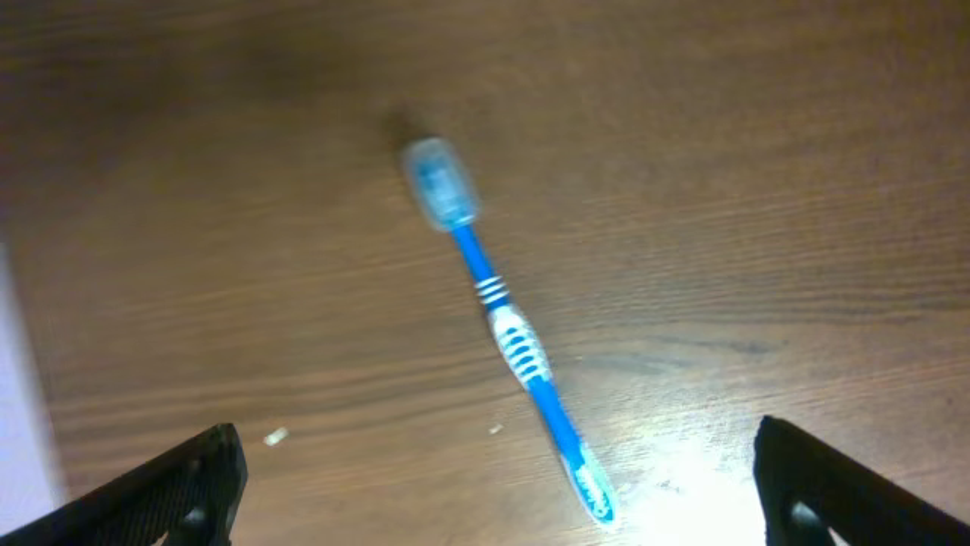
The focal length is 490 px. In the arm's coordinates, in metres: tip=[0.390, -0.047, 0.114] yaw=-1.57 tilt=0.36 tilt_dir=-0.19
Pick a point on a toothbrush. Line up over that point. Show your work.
Toothbrush: pixel (432, 166)
Going straight down, the gripper lands at: (461, 331)
Offset right in the image ≈ -0.013 m
Offset up in the image ≈ 0.069 m
Image right, in the arm's axes = (cos(yaw), sin(yaw)) = (cos(-1.57), sin(-1.57)) = (0.001, -1.000)
Image up, in the arm's axes = (-sin(yaw), cos(yaw)) = (1.000, 0.001)
Move = offset right × image right + offset up × image up = -0.013 × (0.001, -1.000) + 0.069 × (1.000, 0.001) = (0.069, 0.013) m
New position = tip + move = (0.390, -0.047) + (0.069, 0.013) = (0.459, -0.034) m
Length of the move = √(0.069² + 0.013²) = 0.070 m
Lined up before the move (within 0.02 m)? 0.070 ≥ 0.02, so no
